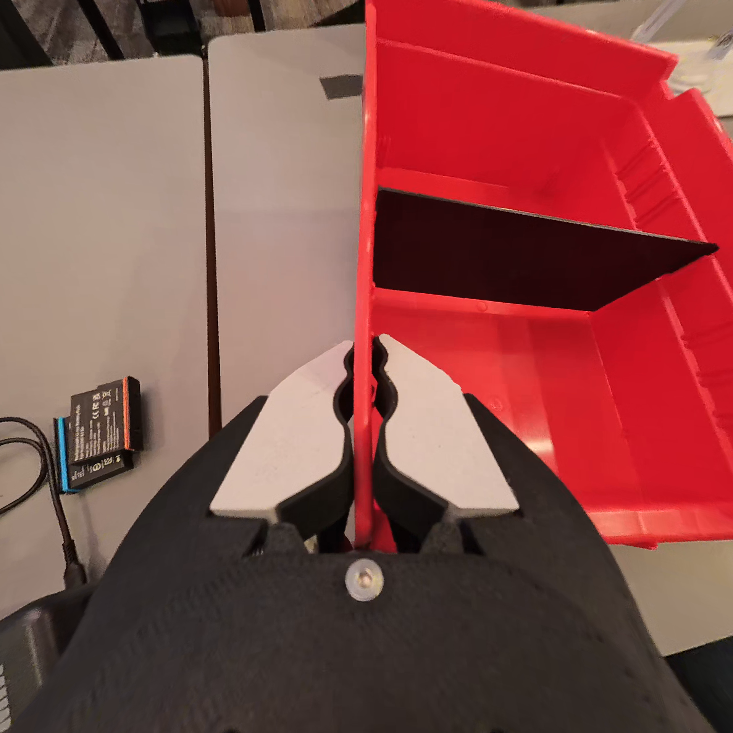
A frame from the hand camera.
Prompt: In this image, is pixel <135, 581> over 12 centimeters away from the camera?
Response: Nope.

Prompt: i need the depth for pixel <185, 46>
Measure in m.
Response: 1.628 meters.

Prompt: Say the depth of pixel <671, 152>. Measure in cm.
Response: 19.9 centimeters.

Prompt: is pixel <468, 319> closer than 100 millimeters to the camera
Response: Nope.

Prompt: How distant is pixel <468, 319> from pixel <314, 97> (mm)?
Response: 371 millimeters.

